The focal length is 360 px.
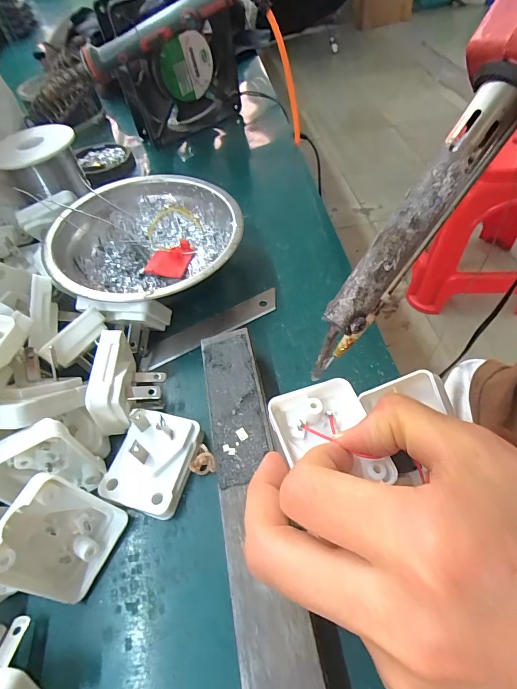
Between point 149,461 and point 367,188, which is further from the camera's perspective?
point 367,188

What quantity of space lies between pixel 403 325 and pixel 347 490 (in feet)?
3.587

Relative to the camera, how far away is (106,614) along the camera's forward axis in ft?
0.501

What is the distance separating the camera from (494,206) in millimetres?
889

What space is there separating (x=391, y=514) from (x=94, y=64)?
1.365 feet

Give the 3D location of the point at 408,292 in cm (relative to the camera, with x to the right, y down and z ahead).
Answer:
(48.1, -16.5, 116.8)

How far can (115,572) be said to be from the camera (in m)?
0.161

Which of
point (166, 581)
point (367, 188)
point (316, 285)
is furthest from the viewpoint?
point (367, 188)

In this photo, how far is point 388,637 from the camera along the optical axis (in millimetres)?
87

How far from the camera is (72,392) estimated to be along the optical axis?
18.5cm

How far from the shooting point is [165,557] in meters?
0.163

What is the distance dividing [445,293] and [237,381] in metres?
1.049

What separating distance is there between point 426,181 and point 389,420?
3.12 inches

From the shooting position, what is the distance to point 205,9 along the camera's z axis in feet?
0.982

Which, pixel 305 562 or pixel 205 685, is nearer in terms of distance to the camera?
pixel 305 562

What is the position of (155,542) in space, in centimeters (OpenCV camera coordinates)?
(-4.7, 9.1, 16.7)

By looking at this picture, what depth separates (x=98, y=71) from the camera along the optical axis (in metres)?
0.330

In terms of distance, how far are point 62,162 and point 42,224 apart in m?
0.057

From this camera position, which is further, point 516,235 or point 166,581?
point 516,235

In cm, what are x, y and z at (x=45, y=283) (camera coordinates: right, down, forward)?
(-12.5, -3.6, 21.4)

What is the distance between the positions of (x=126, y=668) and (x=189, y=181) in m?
0.287

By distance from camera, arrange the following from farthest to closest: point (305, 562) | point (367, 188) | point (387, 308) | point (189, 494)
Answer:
1. point (367, 188)
2. point (387, 308)
3. point (189, 494)
4. point (305, 562)

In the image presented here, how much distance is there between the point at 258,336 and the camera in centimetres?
23.4
